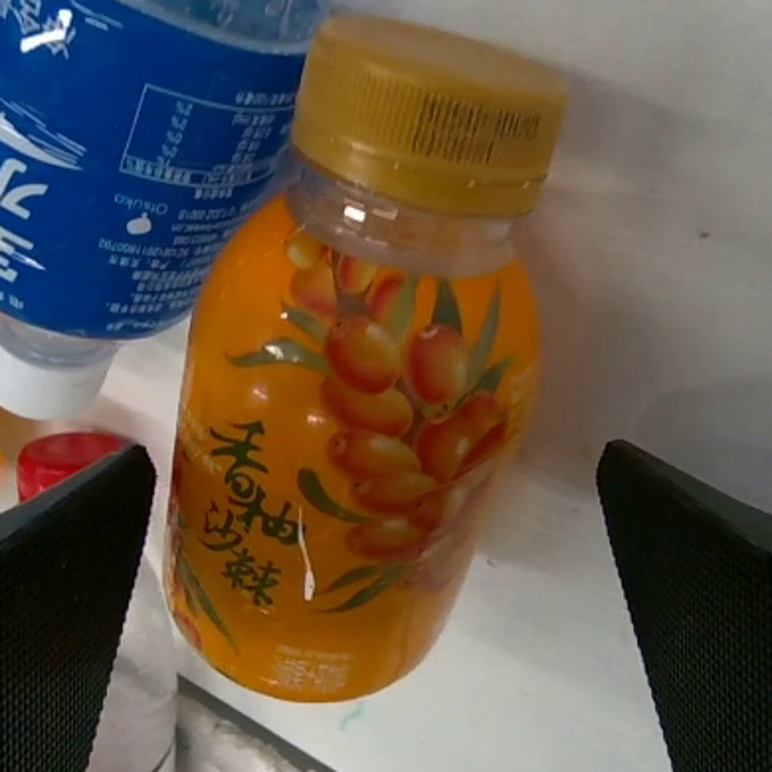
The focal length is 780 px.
Measured against the claw, the blue-labelled bottle near [121, 141] lies left.
The range from the camera to the orange bottle near [369, 400] is 11.1 cm.
